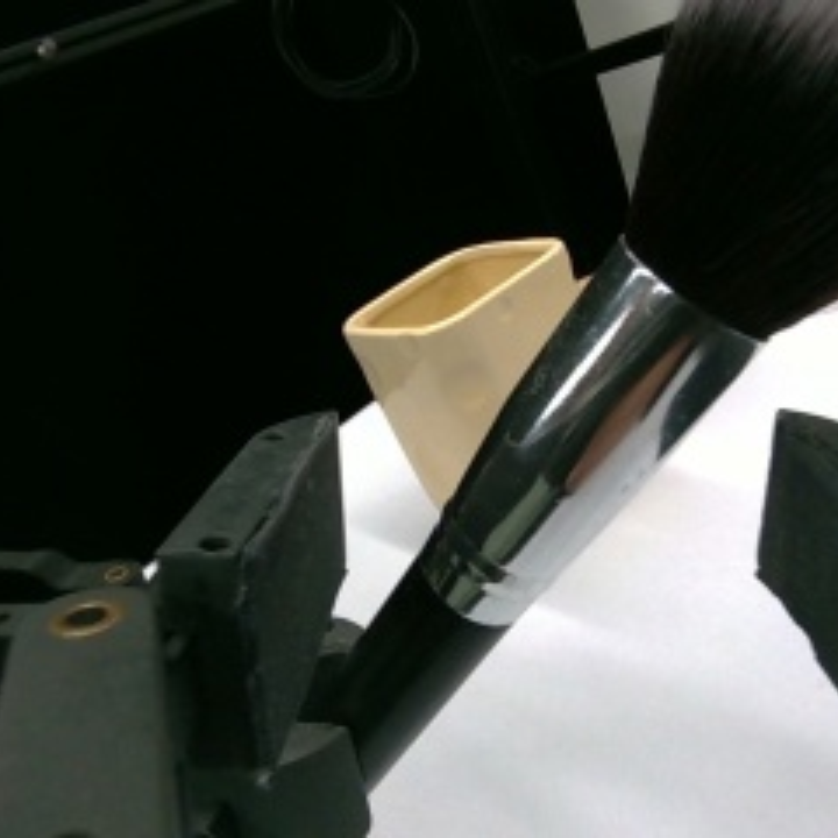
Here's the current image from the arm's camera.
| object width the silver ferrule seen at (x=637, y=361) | 2.0 cm |
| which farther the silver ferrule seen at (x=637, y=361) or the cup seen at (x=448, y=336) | the cup |
